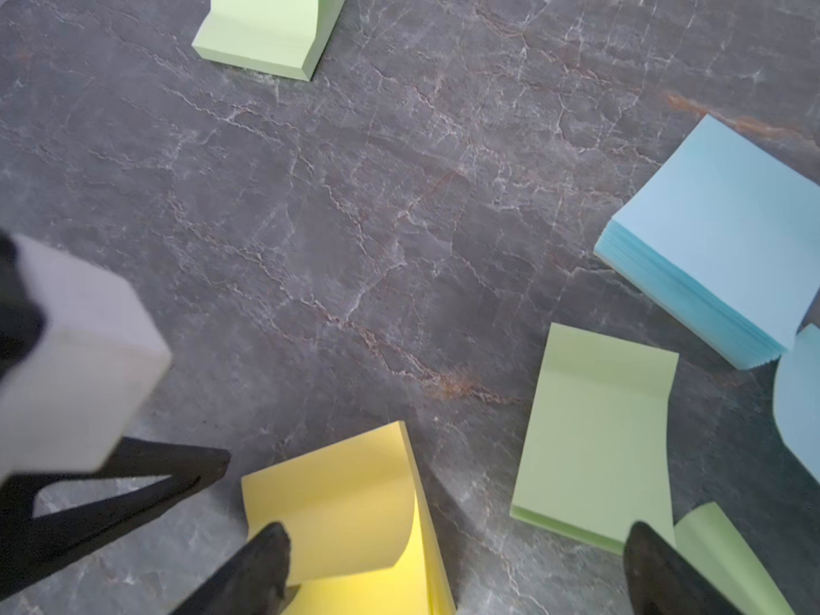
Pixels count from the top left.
**If you number the objects in this photo along a horizontal line so that the blue page seen at x=727, y=214 gets a smaller number than the curled yellow page seen at x=371, y=608, do you start counting from the left or right?**
Right

**If a strip of tape covers one side edge of the picture far enough to hide the thin green page seen at x=591, y=485 but not the blue page seen at x=727, y=214, which edge is it on: right or left?**
Left

**Relative to the thin green page seen at x=591, y=485, is steering to the left a move away from or toward it?**
Away from

